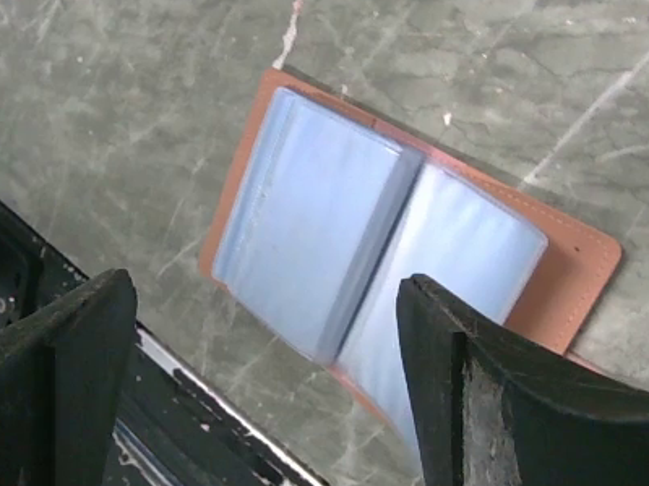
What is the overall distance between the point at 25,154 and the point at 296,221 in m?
0.240

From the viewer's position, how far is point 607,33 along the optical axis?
0.660 feet

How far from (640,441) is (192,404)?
30.1 centimetres

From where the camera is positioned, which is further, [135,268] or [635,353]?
[135,268]

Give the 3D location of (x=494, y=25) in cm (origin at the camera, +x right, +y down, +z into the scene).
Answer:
(5.9, -7.6, 22.2)

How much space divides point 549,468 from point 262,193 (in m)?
0.217

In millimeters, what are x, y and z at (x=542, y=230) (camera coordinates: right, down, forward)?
(73, -4, 217)

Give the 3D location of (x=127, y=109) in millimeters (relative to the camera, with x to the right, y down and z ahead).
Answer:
(-108, -73, 342)

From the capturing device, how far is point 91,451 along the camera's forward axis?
0.120m

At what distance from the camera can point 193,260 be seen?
32.0 centimetres

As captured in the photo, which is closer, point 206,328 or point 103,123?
point 206,328

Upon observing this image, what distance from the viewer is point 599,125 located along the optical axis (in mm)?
205

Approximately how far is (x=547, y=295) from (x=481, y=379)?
13.8cm

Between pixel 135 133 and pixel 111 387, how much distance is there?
0.234 m

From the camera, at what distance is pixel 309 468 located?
11.34 inches

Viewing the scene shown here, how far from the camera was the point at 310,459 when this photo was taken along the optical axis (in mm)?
286

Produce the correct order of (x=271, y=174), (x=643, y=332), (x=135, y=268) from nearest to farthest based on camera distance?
(x=643, y=332) < (x=271, y=174) < (x=135, y=268)

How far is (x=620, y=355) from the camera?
8.21 inches

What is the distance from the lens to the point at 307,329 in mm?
264

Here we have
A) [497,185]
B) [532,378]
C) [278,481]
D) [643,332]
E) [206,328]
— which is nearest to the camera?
[532,378]

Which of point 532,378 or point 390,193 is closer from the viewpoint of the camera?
point 532,378

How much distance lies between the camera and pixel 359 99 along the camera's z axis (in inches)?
10.07

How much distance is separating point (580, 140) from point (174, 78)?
0.200m
